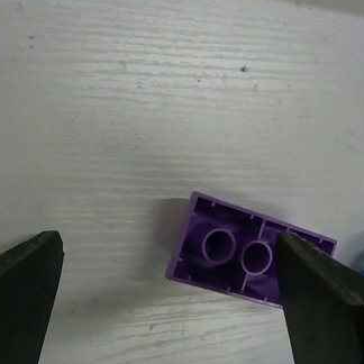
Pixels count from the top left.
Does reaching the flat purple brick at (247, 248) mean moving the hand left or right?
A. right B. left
A. right

